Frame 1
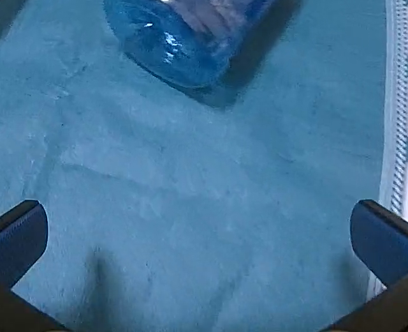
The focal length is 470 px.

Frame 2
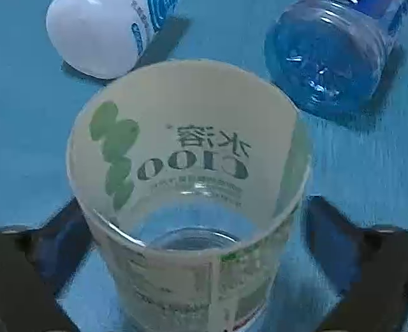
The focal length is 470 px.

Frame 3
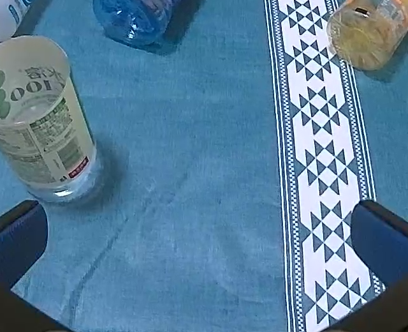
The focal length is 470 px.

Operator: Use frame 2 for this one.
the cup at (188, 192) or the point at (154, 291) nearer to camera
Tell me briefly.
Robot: The point at (154, 291) is closest.
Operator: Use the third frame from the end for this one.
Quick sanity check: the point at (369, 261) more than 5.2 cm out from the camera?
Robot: Yes.
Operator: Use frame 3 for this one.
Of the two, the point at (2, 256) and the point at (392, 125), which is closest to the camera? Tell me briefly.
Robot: The nearer one is the point at (2, 256).
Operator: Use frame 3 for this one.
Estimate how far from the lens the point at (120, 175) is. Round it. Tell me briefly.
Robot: Roughly 34 cm from the viewpoint.
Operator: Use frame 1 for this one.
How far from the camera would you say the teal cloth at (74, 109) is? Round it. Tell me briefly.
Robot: Looks like 23 cm.
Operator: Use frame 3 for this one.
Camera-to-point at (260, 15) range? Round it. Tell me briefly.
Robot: Around 40 cm.
